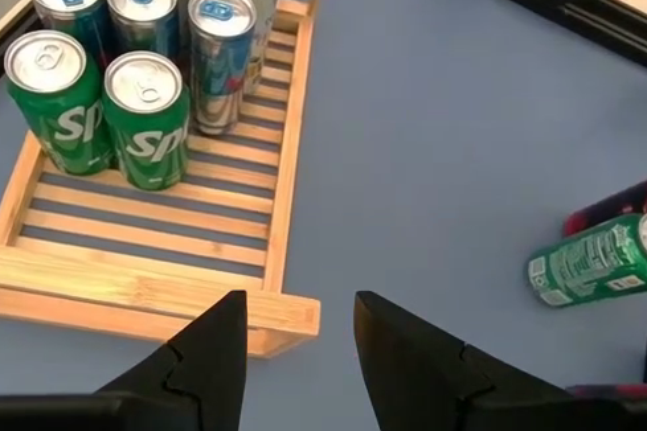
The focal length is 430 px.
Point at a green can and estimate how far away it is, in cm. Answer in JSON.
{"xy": [50, 70], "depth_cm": 30.2}
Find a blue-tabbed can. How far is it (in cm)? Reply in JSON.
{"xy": [65, 20], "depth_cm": 31.1}
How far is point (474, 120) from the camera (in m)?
0.514
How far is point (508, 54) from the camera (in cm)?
56.5
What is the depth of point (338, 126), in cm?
47.8
